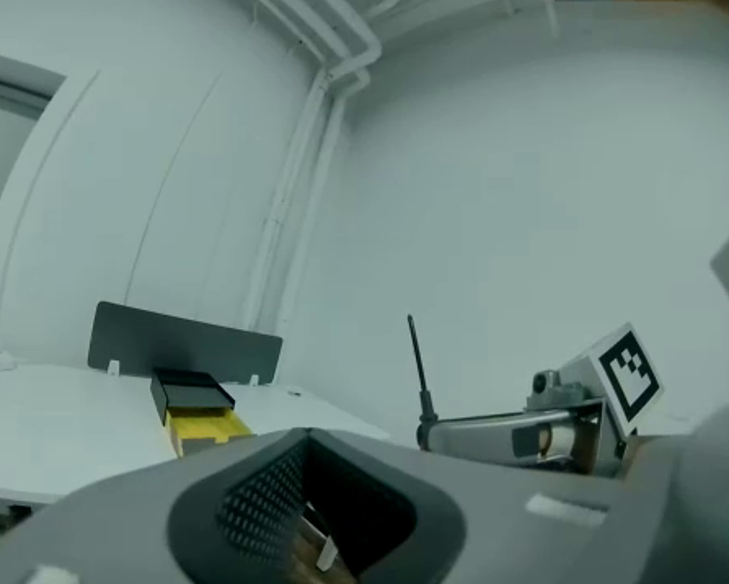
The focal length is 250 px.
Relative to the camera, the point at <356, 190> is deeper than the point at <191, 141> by 73 cm.
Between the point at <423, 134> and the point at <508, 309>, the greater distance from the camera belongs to the point at <423, 134>.
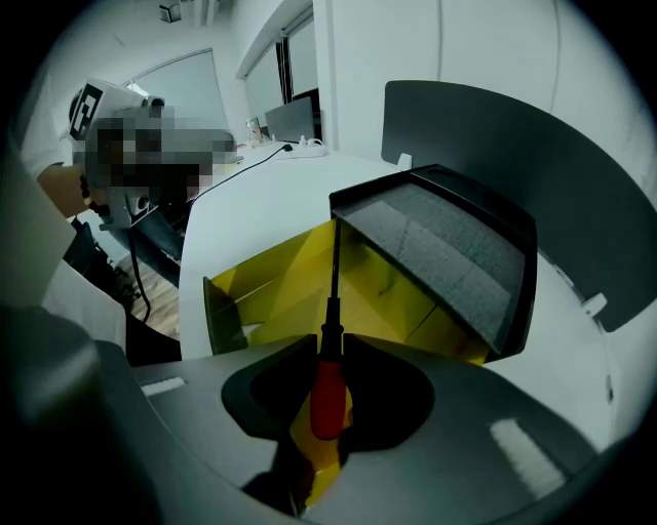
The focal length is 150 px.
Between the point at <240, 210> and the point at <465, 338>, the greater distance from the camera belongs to the point at <240, 210>.
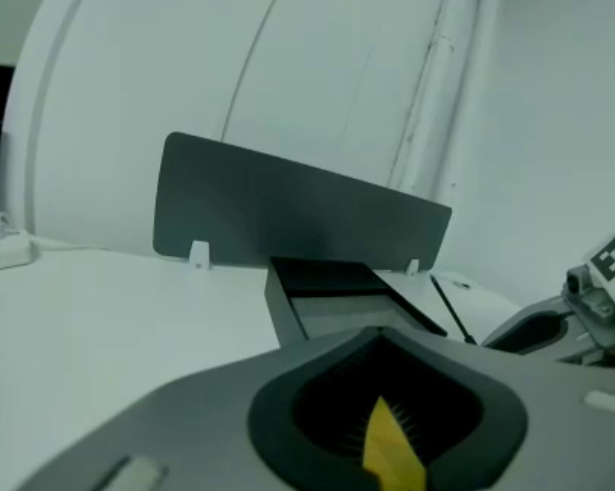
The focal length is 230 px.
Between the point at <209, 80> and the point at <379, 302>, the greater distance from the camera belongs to the point at <209, 80>.
